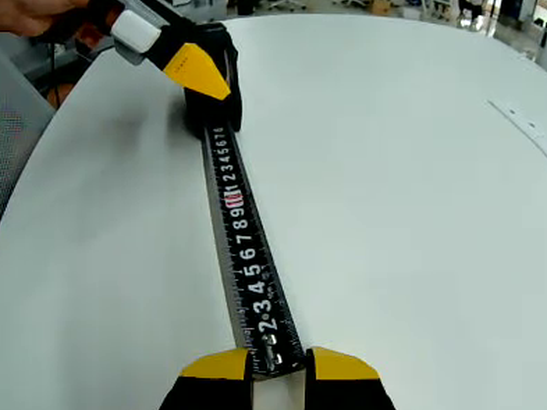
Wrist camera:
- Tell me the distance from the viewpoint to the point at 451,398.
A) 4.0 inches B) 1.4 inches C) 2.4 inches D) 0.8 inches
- A)
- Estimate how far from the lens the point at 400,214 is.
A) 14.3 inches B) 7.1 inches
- B)
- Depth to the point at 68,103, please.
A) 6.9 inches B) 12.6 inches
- B)
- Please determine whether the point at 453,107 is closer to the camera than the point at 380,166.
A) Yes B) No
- B)
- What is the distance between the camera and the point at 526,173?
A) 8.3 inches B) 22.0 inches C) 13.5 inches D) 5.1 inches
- A)
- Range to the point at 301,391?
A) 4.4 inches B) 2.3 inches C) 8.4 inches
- A)
